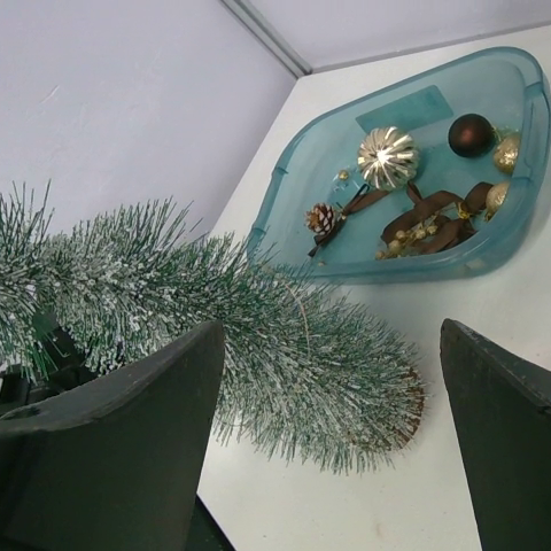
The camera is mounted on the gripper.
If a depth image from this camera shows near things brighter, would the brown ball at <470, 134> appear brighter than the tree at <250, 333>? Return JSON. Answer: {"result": "no"}
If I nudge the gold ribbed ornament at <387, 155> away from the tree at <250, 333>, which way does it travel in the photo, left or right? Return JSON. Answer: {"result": "right"}
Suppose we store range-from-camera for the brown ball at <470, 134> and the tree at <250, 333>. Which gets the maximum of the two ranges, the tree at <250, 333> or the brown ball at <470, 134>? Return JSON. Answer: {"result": "the brown ball"}
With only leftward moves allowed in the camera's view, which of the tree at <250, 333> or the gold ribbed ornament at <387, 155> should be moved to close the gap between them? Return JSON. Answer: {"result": "the gold ribbed ornament"}
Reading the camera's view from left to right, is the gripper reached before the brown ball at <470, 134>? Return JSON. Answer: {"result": "yes"}
